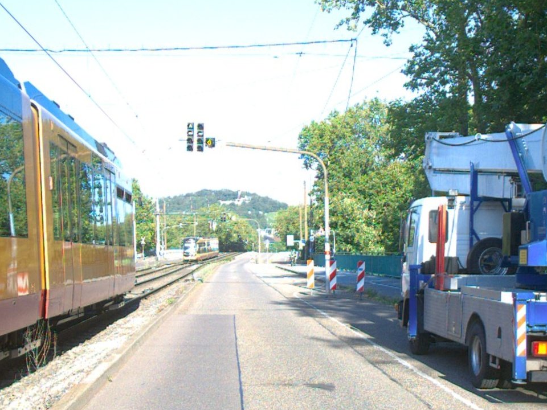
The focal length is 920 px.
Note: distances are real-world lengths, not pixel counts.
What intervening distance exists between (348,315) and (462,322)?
11631 millimetres

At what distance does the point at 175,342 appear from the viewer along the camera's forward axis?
1542 cm

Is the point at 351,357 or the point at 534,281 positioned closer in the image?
the point at 534,281

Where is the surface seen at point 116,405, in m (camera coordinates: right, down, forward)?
(-1.58, 1.92, 9.16)

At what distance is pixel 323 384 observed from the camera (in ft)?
35.7

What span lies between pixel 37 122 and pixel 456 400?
21.0ft

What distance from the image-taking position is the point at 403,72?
35.4m

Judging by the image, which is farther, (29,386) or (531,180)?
(531,180)

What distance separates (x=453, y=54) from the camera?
2926 centimetres

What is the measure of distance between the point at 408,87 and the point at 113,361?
852 inches

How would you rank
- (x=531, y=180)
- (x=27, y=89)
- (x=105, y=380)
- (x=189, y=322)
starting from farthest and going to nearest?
(x=189, y=322) > (x=27, y=89) > (x=531, y=180) > (x=105, y=380)

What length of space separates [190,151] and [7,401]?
2756 centimetres

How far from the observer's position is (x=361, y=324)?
2023cm

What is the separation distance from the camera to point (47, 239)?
486 inches

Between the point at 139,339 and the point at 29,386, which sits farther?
the point at 139,339

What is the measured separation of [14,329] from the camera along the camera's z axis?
10964mm

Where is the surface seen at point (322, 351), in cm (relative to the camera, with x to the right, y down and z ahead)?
(78, 223, 1463)

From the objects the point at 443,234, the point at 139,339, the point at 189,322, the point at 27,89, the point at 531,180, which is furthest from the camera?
the point at 189,322

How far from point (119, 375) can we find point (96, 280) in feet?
17.5

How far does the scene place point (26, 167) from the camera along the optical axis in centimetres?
1127

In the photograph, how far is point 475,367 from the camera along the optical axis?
1110 cm

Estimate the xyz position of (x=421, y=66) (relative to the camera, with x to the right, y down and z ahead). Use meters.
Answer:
(4.98, -4.42, 31.22)

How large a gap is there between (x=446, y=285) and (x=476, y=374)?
228 cm
